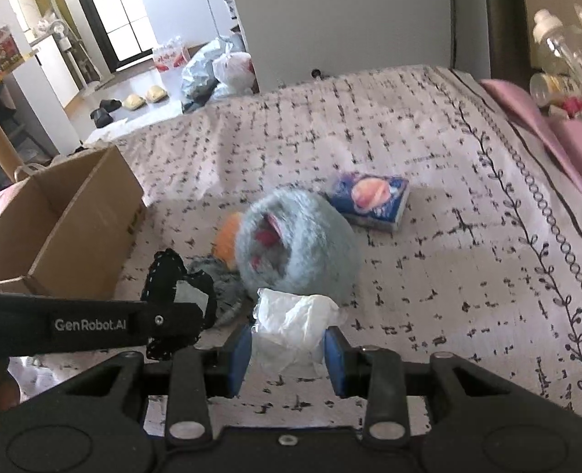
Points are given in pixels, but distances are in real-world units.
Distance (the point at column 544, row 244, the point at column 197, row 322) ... 11.2 inches
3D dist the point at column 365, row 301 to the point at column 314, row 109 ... 11.9 inches
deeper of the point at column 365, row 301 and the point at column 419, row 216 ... the point at column 419, row 216
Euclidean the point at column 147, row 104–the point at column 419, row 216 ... 79.8 inches
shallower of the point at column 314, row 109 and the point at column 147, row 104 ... the point at column 314, row 109
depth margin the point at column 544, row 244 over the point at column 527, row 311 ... 1.3 inches
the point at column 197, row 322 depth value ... 7.2 inches
